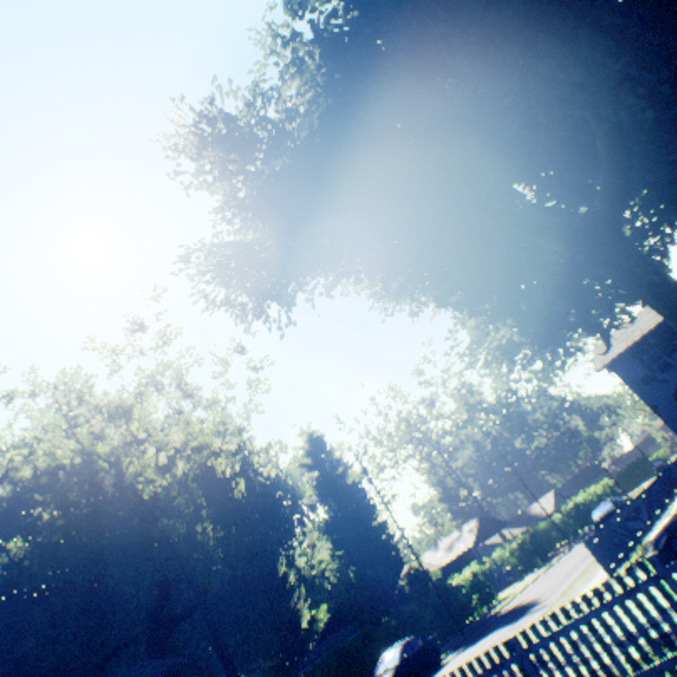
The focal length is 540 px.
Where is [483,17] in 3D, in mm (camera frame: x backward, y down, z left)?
(-16442, -10419, -4649)

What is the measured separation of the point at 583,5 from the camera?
1657cm

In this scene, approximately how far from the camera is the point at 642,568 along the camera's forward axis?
843 cm

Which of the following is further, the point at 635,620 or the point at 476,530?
the point at 476,530

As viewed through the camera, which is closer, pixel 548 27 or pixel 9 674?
pixel 548 27

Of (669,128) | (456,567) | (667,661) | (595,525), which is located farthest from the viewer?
(456,567)

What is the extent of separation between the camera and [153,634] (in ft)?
188

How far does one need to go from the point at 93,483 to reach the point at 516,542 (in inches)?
1501

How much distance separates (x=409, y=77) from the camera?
1888 cm

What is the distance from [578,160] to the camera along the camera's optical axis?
24033 millimetres

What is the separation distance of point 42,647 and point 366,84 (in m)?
63.1

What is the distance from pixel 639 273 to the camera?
2396 centimetres

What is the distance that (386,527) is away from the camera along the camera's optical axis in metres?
44.9

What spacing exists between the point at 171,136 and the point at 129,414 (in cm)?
1471

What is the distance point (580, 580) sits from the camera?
24.1m

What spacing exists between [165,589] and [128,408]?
33248 millimetres

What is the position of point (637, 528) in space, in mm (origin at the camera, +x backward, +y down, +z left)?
(-25176, 7515, -12221)

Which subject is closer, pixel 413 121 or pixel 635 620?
pixel 635 620

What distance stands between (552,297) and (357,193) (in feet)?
42.6

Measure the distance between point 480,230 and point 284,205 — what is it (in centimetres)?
1051

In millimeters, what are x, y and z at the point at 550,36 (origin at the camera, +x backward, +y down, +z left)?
(-16437, -9662, -6664)

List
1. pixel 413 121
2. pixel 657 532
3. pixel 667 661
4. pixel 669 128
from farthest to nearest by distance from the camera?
pixel 669 128, pixel 413 121, pixel 657 532, pixel 667 661

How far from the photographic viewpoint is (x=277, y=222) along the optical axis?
68.4 feet
